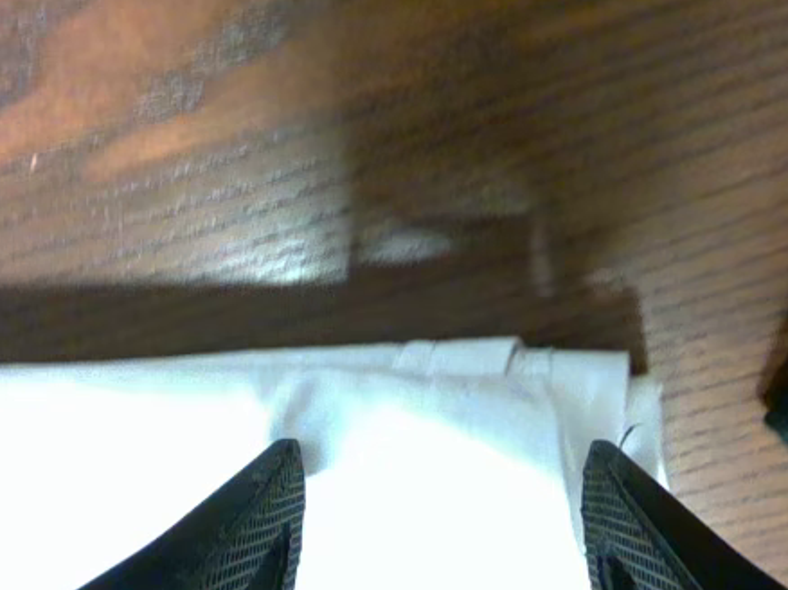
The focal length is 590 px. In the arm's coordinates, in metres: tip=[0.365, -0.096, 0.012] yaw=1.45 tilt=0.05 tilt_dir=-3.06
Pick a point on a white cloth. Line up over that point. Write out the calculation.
White cloth: pixel (47, 461)
Where the gripper would land: (444, 419)
Gap right in the image ≈ -0.086 m
Gap up in the image ≈ -0.015 m
Image right, in the arm's axes = (cos(yaw), sin(yaw)) = (cos(1.45), sin(1.45)) = (0.121, 0.993)
Image up, in the arm's axes = (-sin(yaw), cos(yaw)) = (-0.993, 0.121)
Move = gap right × image right + gap up × image up = -0.086 × (0.121, 0.993) + (-0.015) × (-0.993, 0.121) = (0.004, -0.087) m
Goal = tip + move = (0.365, -0.096) + (0.004, -0.087) = (0.369, -0.183) m
Distance to move = √(0.004² + (-0.087)²) = 0.087 m
Lined up already (within 0.02 m)? 0.087 ≥ 0.02, so no
